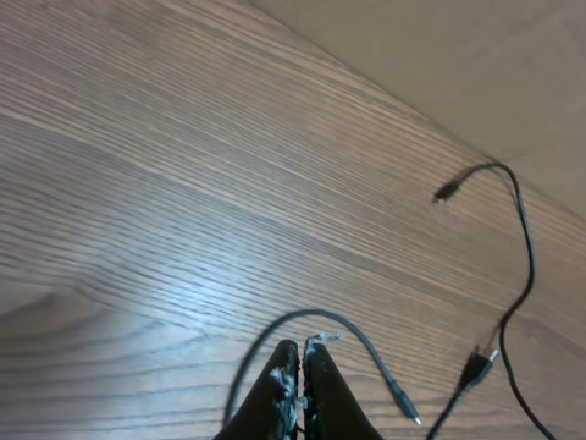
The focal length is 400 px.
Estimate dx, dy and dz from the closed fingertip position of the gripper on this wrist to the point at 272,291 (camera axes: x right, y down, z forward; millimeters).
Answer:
(-17, 18, 195)

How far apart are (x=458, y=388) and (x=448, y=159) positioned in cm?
22.1

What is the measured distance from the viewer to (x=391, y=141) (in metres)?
0.367

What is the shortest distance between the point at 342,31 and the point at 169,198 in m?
0.196

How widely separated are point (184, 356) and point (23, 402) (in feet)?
0.282

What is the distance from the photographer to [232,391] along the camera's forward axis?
266 millimetres

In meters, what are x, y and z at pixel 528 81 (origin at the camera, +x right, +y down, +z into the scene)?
(0.196, -0.116, 0.322)

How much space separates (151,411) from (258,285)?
10.2cm

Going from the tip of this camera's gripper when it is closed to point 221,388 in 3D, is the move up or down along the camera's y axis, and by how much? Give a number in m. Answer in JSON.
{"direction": "down", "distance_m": 0.077}

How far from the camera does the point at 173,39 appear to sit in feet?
0.938

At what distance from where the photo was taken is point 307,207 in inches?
12.40

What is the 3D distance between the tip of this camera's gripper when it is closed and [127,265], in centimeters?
18.6

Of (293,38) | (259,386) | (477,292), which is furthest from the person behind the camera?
(477,292)

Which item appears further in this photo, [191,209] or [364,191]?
[364,191]

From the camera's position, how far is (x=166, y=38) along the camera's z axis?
28.4 centimetres

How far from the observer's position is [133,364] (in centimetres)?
24.2

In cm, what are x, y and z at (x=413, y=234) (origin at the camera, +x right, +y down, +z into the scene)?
(11.1, 1.3, 36.2)

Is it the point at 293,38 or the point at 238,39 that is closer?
the point at 238,39

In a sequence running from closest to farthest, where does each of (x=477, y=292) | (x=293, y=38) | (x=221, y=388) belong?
(x=221, y=388) < (x=293, y=38) < (x=477, y=292)

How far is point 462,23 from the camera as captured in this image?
289mm

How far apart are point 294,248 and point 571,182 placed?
0.347m

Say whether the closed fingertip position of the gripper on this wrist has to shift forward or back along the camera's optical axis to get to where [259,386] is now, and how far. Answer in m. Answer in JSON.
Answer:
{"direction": "back", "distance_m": 0.026}

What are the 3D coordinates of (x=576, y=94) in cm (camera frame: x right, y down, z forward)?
(23.7, -10.5, 32.1)

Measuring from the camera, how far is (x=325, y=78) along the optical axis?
34.3 cm

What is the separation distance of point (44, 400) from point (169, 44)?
23.7 centimetres

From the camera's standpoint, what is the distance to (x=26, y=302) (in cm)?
22.3
